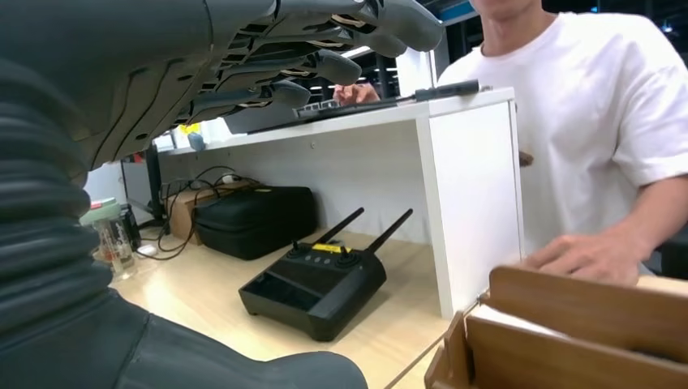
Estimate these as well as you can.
Prompt: Find the depth of the point at (x=533, y=25).
Response: ~627 mm.

Prompt: I'd like the distance from the camera to the point at (x=607, y=173).
Response: ~626 mm.

Prompt: What's the depth to the point at (x=660, y=58)?
Response: ~539 mm.

Prompt: How far away does the point at (x=592, y=185) sit from the point where this was shot?
Response: ~635 mm.

Prompt: Camera-to-point at (x=583, y=158) range?
Response: ~630 mm.

Prompt: Estimate depth: the point at (x=581, y=210).
Response: ~646 mm.

Prompt: Next, the distance between the point at (x=660, y=58) and the point at (x=245, y=229).
Response: ~759 mm.

Prompt: Not the pixel distance, the real one: how far is the point at (x=607, y=173) from the point at (x=583, y=158)?
Response: ~50 mm.

